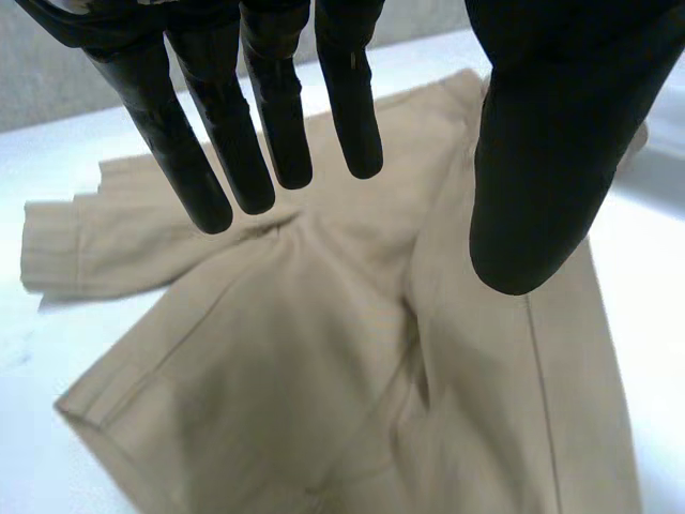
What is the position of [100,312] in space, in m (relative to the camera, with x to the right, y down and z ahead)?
(-0.170, 0.036, 0.292)

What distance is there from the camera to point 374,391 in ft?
0.707

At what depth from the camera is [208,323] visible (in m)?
0.266

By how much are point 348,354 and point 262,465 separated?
7.0cm

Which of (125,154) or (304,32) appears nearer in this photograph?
(125,154)

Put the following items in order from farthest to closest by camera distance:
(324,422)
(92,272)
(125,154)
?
(125,154) > (92,272) > (324,422)

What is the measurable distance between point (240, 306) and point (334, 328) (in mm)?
67

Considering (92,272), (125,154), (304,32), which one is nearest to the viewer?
(92,272)

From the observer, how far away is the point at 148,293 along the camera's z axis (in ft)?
0.993

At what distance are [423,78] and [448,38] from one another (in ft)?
0.968

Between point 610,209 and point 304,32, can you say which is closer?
point 610,209

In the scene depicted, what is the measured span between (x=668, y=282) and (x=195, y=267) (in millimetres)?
321

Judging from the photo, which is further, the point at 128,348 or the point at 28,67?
the point at 28,67

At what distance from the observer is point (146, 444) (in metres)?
0.207

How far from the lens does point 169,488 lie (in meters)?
0.192

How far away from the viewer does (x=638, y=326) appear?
0.239 m

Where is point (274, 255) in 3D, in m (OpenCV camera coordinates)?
(-0.051, -0.004, 0.309)

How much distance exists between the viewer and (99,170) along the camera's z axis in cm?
49.7

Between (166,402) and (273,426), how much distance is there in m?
0.062

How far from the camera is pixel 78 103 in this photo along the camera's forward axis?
0.697m

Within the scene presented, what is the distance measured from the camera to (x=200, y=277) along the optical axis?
300mm

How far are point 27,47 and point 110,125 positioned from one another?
6.87 inches

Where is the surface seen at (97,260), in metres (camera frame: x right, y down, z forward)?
(-0.183, 0.000, 0.312)
